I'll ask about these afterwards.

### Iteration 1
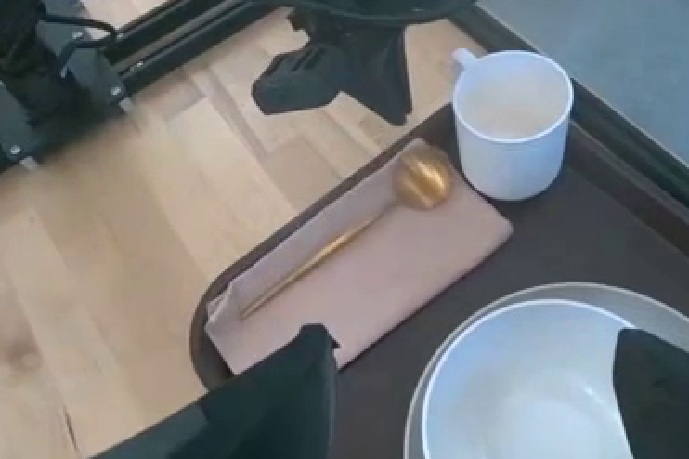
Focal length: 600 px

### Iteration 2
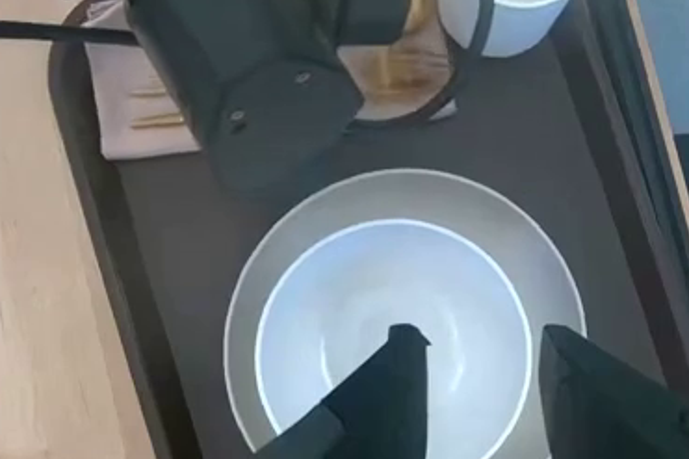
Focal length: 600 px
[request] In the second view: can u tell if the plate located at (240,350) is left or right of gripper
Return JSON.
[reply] {"answer": "left"}
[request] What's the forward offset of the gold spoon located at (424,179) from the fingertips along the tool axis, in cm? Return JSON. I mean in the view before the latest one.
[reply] {"answer_cm": 39.7}
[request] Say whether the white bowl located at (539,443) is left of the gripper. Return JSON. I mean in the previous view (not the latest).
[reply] {"answer": false}
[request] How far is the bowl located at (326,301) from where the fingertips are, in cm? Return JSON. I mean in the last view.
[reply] {"answer_cm": 26.4}
